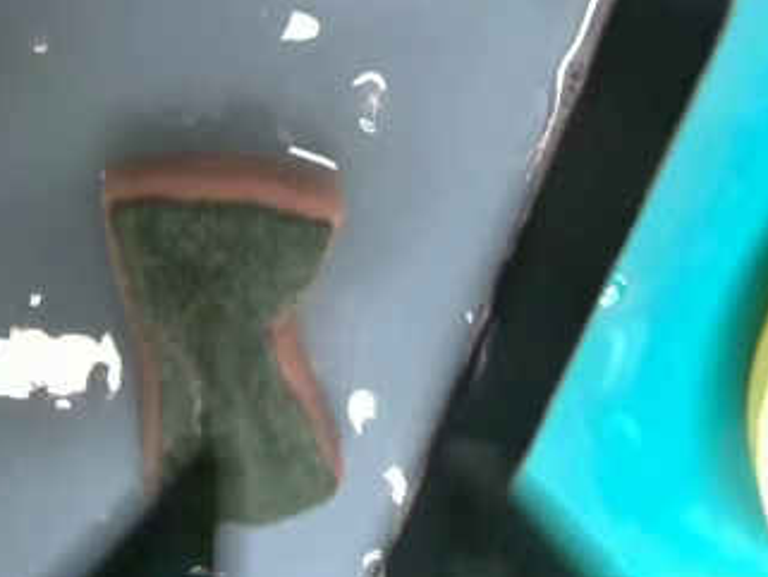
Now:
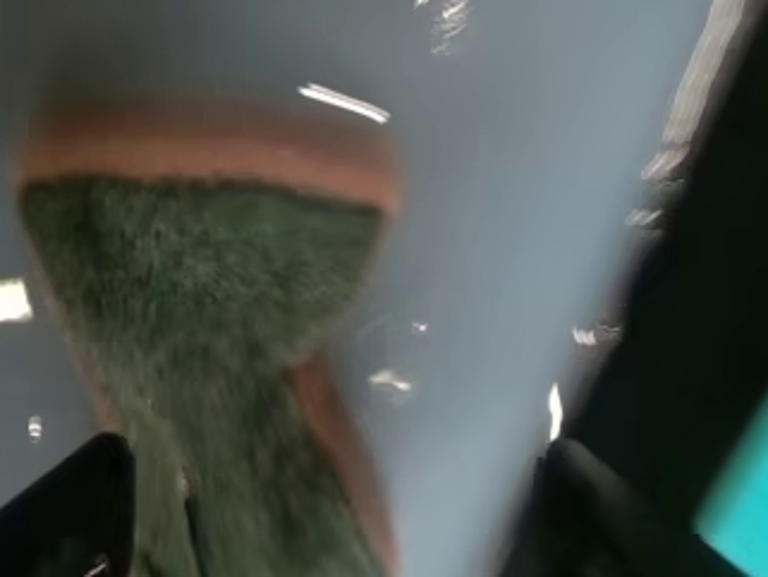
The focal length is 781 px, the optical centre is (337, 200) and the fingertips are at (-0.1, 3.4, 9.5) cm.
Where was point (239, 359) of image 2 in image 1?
[240, 314]
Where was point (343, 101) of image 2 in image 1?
[308, 155]
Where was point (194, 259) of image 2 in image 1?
[215, 251]
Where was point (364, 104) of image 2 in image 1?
[321, 157]
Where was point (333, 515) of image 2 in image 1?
[297, 431]
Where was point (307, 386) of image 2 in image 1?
[281, 340]
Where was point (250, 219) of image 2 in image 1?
[249, 227]
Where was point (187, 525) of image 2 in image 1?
[200, 431]
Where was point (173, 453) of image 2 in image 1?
[193, 381]
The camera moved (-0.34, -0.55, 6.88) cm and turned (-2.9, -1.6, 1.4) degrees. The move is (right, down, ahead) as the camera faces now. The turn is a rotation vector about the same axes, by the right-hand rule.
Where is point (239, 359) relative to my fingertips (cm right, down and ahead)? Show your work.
In image 1: (240, 314)
Lens distortion: small
Without the rotation = (240, 314) rotated by (2.9, 1.6, -1.4) degrees = (265, 276)
Parallax in y = 276 − 359 = -83 px
Pixels from centre = 276 − 200 = 76 px
Depth = (focal length × move down − pixels from centre × move ahead) ÷ parallax = (781 × (-0.55) − 76 × 6.88) ÷ (-83) = (-429.55 − 522.88) ÷ (-83) = -952.43 ÷ (-83) = 11.5 cm
Right of the camera = (x − centre x) × depth ÷ focal length = (239 − 337) × 11.5 ÷ 781 = -1.4 cm
Down from the camera = (y − centre y) × depth ÷ focal length = (359 − 200) × 11.5 ÷ 781 = 2.3 cm
From the fingertips = (right, down, depth) − fingertips = (-1.4, 2.3, 11.5) − (-0.1, 3.4, 9.5) = (-1.3, -1.1, 2.0) cm
Between the fingers? no
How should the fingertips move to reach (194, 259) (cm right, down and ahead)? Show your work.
In image 1: (215, 251)
Lens distortion: small
Without the rotation = (215, 251) rotated by (2.9, 1.6, -1.4) degrees = (238, 214)
Parallax in y = 214 − 259 = -45 px
Pixels from centre = 214 − 200 = 14 px
Depth = (focal length × move down − pixels from centre × move ahead) ÷ parallax = (781 × (-0.55) − 14 × 6.88) ÷ (-45) = (-429.55 − 96.32) ÷ (-45) = -525.87 ÷ (-45) = 11.7 cm
Right of the camera = (x − centre x) × depth ÷ focal length = (194 − 337) × 11.7 ÷ 781 = -2.1 cm
Down from the camera = (y − centre y) × depth ÷ focal length = (259 − 200) × 11.7 ÷ 781 = 0.9 cm
From the fingertips = (right, down, depth) − fingertips = (-2.1, 0.9, 11.7) − (-0.1, 3.4, 9.5) = (-2.0, -2.5, 2.2) cm
Between the fingers? no
